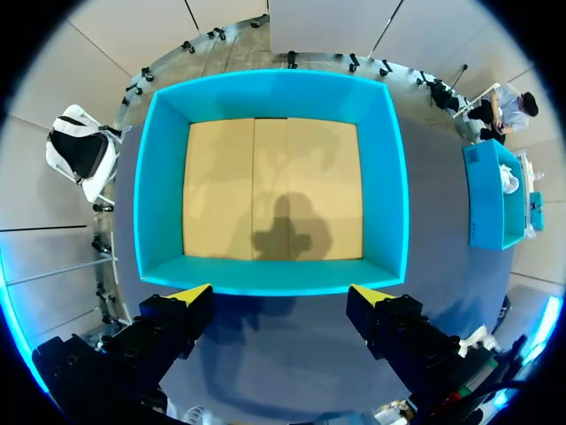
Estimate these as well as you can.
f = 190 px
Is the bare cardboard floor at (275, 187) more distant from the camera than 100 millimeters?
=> Yes.
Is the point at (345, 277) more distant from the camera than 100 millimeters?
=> Yes.
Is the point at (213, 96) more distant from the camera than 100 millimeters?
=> Yes.
